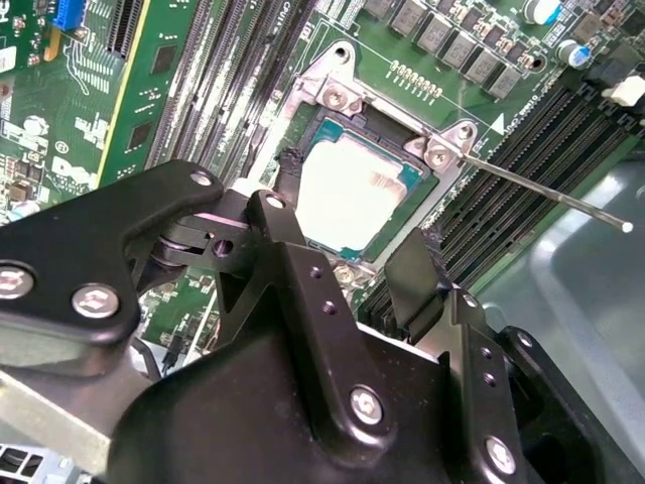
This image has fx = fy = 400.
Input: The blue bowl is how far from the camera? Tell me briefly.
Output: This photo doesn't show any blue bowl.
